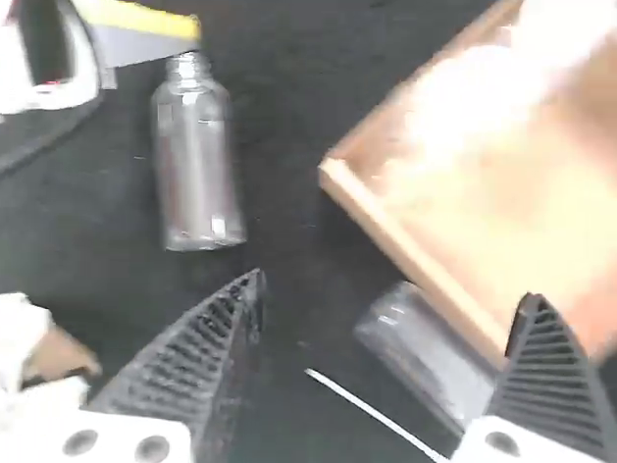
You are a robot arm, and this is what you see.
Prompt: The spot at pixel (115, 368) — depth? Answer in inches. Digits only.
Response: 10.2

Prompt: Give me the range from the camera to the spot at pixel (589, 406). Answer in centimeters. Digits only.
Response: 8.1

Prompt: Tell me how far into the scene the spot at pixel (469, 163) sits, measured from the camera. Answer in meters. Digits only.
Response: 0.264

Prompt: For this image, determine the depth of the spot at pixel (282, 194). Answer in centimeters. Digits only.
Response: 26.6

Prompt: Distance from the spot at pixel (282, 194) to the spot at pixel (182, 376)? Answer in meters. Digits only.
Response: 0.184

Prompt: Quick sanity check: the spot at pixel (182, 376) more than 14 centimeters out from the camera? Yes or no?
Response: No.

